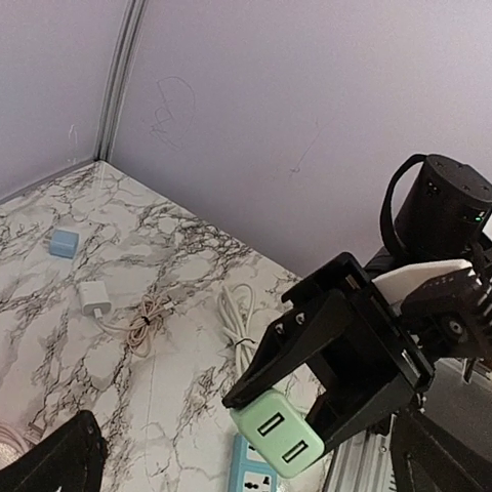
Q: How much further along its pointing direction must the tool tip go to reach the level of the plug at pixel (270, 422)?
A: 3.3 cm
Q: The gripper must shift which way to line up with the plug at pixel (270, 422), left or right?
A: right
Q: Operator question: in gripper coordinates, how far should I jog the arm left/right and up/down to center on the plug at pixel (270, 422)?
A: 1.1 cm to the right / 3.7 cm down
